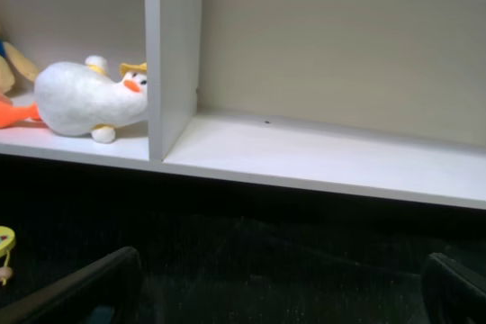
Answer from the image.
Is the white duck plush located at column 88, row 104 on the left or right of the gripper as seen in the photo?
left
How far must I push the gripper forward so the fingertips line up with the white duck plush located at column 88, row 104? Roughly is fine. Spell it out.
twenty-one centimetres
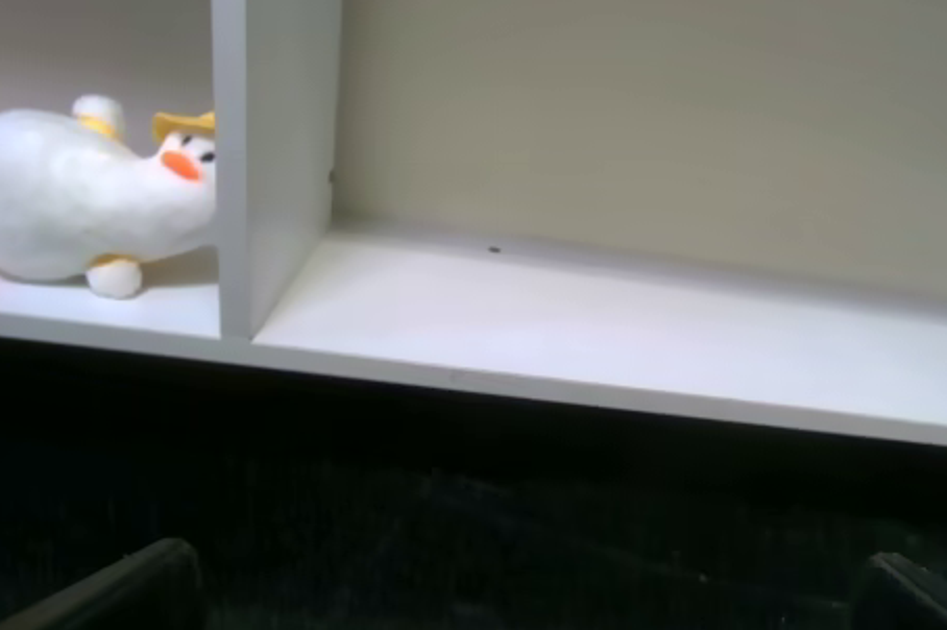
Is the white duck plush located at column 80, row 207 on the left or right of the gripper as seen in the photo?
left
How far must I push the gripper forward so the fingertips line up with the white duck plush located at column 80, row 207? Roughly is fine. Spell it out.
twenty-one centimetres
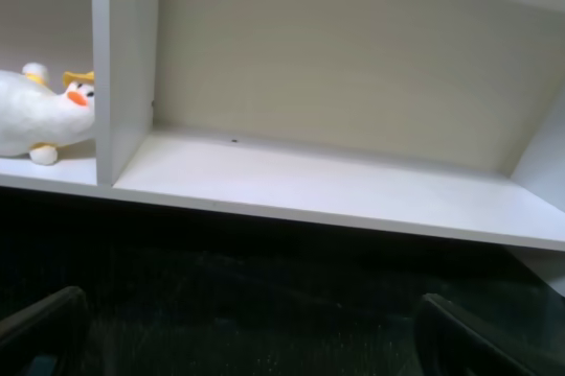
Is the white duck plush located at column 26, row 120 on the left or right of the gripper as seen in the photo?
left
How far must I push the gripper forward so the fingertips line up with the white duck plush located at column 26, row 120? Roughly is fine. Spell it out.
twenty-one centimetres
